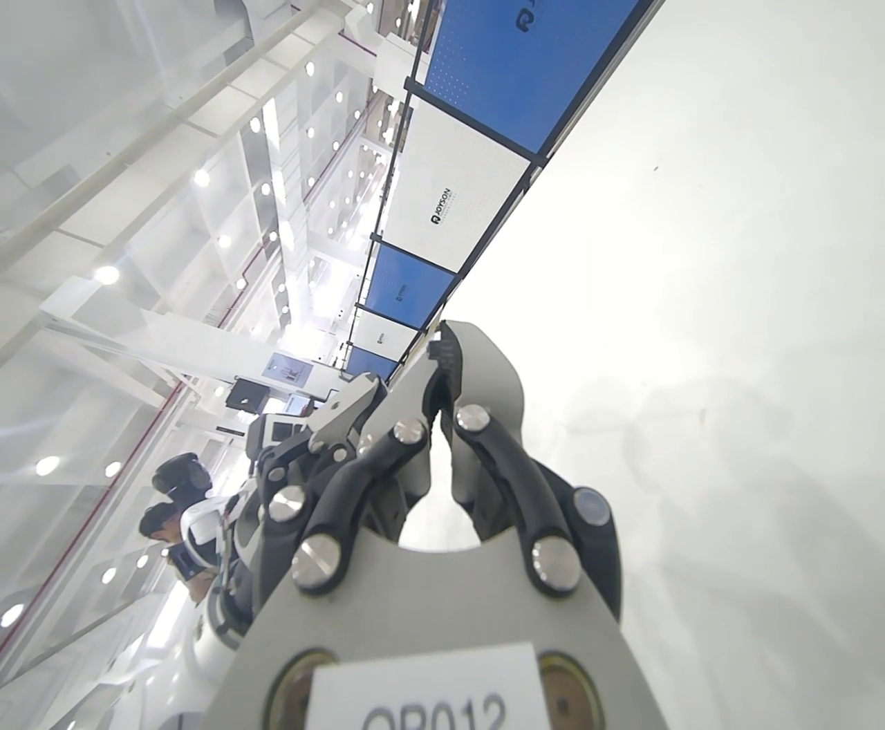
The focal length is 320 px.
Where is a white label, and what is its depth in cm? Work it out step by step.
Position in the image: (474, 688)
Edges: (311, 686), (541, 686)
Apparent span = 541 - 311 = 230 px
Actual span ≈ 3.5 cm
Distance = focal length × actual span / apparent span = 320 × 3.5 / 230 = 4.9 cm
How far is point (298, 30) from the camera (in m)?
4.660
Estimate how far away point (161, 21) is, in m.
3.596
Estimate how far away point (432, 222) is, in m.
2.755
